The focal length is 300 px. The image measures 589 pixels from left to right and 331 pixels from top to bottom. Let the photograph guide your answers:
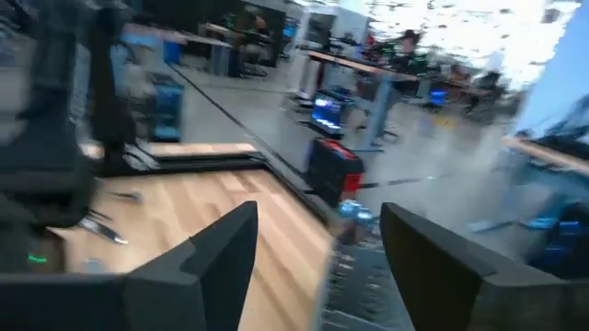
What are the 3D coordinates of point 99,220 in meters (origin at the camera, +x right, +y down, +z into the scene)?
(-0.328, 0.097, 0.504)

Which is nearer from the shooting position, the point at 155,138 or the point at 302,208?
the point at 302,208

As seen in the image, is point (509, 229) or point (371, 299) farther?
point (509, 229)

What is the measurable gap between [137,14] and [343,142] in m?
2.409

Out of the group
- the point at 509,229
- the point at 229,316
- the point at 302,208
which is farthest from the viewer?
the point at 509,229

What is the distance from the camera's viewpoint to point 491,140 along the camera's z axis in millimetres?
5196

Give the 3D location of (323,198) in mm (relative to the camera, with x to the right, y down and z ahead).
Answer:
(220, 252, 2171)

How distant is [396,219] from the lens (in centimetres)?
9.3

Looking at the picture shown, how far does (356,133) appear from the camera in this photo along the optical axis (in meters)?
3.876

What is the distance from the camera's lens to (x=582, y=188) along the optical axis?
2084mm

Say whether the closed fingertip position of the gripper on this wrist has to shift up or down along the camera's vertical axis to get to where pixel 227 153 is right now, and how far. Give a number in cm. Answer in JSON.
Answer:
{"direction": "up", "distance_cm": 4.7}

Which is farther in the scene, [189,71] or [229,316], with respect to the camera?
[189,71]

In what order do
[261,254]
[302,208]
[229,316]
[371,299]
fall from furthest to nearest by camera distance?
[302,208] → [261,254] → [371,299] → [229,316]

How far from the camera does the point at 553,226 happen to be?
1.937 meters

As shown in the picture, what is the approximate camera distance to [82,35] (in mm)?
321

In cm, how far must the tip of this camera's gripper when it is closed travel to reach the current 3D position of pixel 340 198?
196.0

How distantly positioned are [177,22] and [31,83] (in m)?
5.024

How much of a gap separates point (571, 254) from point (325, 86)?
298.1 cm

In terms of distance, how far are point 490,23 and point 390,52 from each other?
79.04 inches

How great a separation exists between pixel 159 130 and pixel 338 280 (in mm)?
2456

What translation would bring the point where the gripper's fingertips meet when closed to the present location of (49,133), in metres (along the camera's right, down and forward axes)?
(-0.237, -0.046, 0.166)

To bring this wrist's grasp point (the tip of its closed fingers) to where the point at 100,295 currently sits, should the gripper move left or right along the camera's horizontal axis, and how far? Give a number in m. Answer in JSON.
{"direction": "left", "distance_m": 0.032}

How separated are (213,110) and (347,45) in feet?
6.113

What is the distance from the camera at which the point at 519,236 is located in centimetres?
234.2

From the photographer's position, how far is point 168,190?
0.630m

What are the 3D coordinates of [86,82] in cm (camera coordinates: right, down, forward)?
(-22.0, -8.6, 31.5)

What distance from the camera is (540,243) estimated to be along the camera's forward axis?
1990 mm
